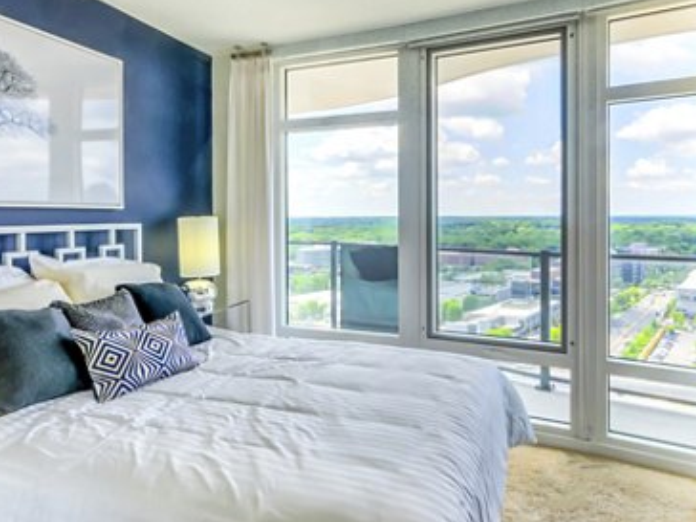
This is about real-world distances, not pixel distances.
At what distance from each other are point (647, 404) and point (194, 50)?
12.7ft

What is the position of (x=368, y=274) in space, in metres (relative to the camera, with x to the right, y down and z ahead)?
(0.14, 0.09, 3.94)

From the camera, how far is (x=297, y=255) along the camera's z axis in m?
4.12

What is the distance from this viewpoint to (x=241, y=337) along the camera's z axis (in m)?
2.84

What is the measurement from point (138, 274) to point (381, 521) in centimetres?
219

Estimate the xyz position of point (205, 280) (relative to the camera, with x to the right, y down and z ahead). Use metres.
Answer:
(-1.07, 0.13, 3.93)

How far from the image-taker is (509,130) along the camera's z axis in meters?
3.37

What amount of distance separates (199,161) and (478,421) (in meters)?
3.06

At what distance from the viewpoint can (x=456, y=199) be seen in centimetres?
356

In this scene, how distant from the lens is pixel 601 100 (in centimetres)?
302

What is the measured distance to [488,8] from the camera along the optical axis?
322 centimetres

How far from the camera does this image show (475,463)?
1569 millimetres

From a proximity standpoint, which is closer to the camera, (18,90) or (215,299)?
(18,90)

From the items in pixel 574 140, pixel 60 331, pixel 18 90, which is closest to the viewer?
pixel 60 331

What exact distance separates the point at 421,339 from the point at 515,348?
2.01 ft

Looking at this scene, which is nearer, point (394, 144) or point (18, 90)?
point (18, 90)

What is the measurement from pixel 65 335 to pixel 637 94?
10.2ft

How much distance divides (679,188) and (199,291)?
2989 mm

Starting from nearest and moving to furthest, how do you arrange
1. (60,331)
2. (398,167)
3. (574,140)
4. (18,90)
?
(60,331) < (18,90) < (574,140) < (398,167)

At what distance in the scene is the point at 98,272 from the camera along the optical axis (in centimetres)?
268

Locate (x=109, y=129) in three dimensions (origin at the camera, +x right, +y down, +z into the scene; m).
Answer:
(-1.46, -0.81, 3.13)

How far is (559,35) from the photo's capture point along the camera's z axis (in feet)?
10.2

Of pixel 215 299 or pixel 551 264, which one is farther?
pixel 215 299
